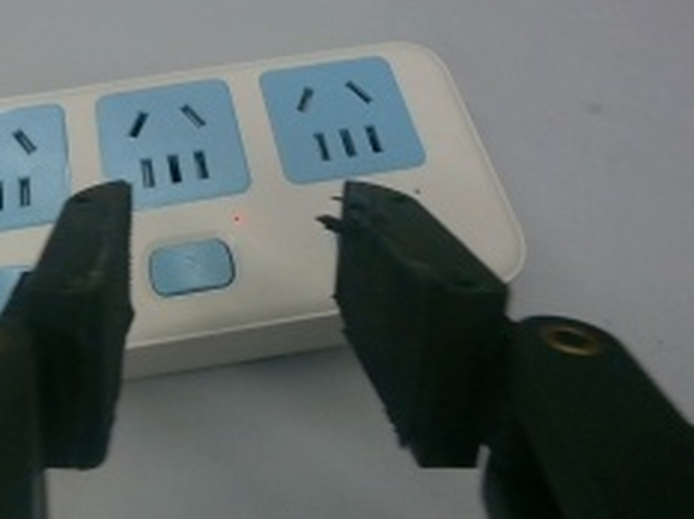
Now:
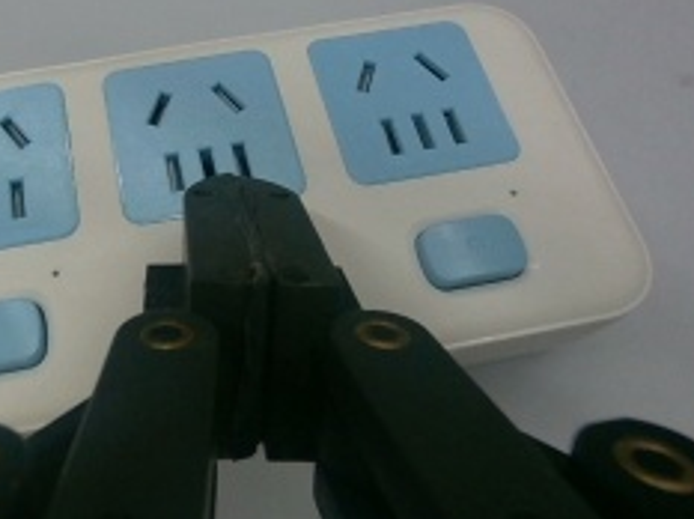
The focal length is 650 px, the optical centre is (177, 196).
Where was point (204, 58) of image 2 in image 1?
[177, 84]
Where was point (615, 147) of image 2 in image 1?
[531, 161]
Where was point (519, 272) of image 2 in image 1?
hidden
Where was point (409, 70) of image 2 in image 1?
[341, 94]
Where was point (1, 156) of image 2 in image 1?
[13, 160]
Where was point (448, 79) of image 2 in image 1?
[372, 101]
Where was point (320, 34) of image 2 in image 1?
[271, 66]
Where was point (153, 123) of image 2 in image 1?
[133, 136]
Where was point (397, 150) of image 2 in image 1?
[326, 157]
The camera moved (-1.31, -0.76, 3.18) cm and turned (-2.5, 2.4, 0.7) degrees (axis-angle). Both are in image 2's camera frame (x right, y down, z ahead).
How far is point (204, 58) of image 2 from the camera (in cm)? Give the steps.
In image 1: (177, 84)
Lens distortion: small
Corrected for the turn = (177, 84) rotated by (2.5, -2.4, -0.7) degrees = (148, 55)
Parallax in x = 148 - 204 = -56 px
Pixels from centre = 148 - 177 = -29 px
Depth = (focal length * move right - pixels from centre * move ahead) / parallax = (650 * (-1.31) - (-29) * 3.18) / (-56) = (-851.5 - (-92.22)) / (-56) = -759.28 / (-56) = 13.6 cm
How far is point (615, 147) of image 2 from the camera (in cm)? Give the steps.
In image 1: (531, 161)
Lens distortion: small
Corrected for the turn = (531, 161) rotated by (2.5, -2.4, -0.7) degrees = (497, 129)
Parallax in x = 497 - 615 = -118 px
Pixels from centre = 497 - 177 = 320 px
Depth = (focal length * move right - pixels from centre * move ahead) / parallax = (650 * (-1.31) - 320 * 3.18) / (-118) = (-851.5 - 1017.6) / (-118) = -1869.1 / (-118) = 15.8 cm
